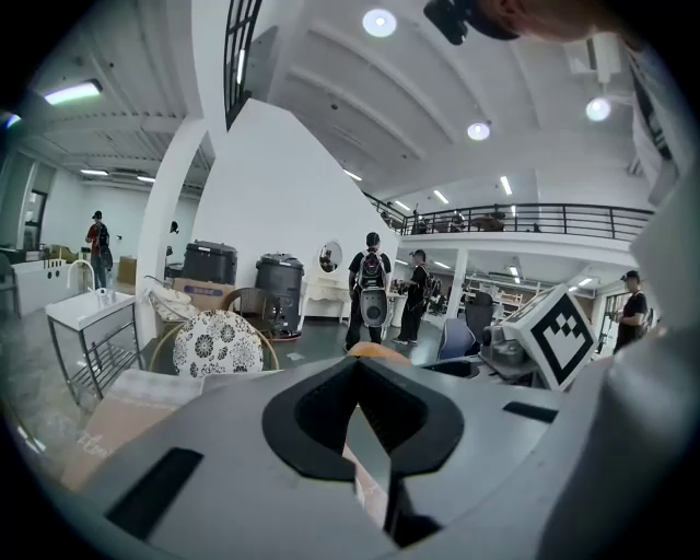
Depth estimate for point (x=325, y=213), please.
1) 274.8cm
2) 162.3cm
1) 274.8cm
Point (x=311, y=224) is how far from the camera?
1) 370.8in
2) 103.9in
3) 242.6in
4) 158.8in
2) 103.9in
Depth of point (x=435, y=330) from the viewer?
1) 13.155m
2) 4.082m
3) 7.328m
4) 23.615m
2) 4.082m
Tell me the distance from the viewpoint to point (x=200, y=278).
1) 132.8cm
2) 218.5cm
1) 132.8cm
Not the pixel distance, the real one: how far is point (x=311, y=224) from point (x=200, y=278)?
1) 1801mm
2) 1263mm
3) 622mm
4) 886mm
1) 1801mm
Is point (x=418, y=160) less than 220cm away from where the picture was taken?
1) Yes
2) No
2) No
